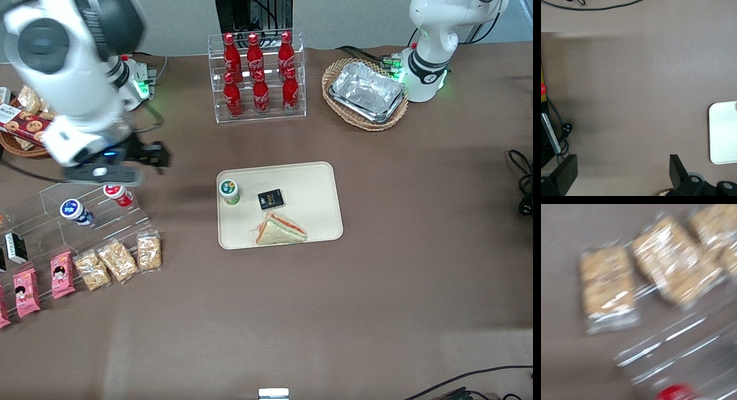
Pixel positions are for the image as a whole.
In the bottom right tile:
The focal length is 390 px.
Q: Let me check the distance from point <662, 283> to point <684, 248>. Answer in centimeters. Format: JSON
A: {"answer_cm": 5.2}
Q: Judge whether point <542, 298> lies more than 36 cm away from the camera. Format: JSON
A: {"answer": true}
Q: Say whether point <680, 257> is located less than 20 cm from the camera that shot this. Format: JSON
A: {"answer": false}
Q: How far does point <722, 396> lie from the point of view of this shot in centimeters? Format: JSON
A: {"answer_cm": 59.5}
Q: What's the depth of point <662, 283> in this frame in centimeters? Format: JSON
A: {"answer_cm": 53.1}
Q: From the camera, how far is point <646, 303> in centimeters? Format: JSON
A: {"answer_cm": 56.2}
